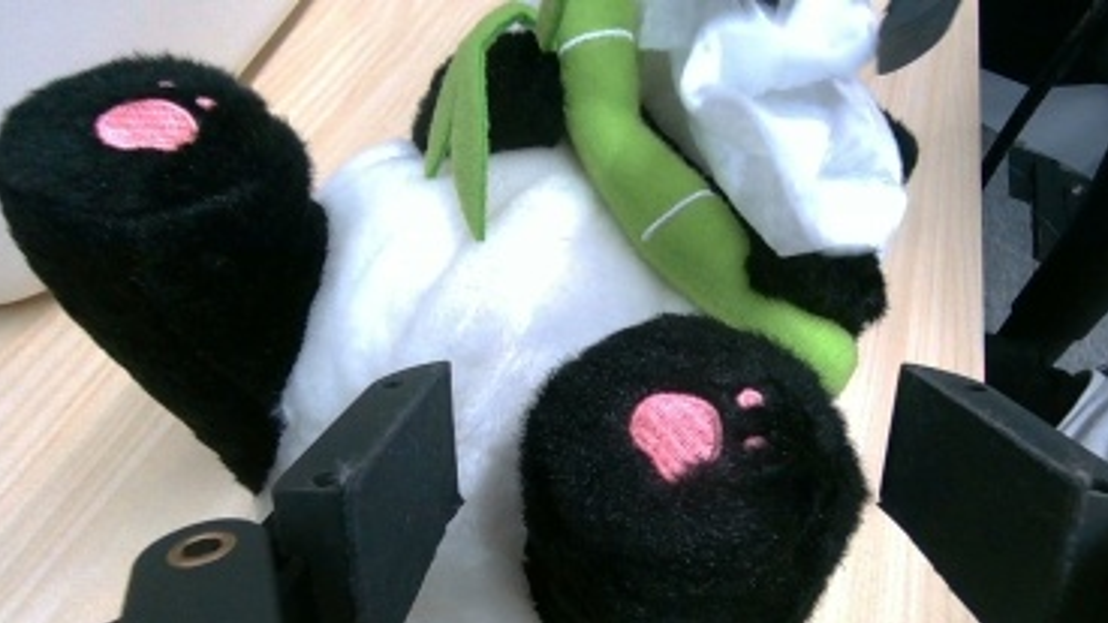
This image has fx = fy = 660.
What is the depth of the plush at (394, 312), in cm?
11.1
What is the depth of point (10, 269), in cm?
19.2
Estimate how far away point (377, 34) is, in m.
0.303
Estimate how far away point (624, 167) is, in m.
0.123
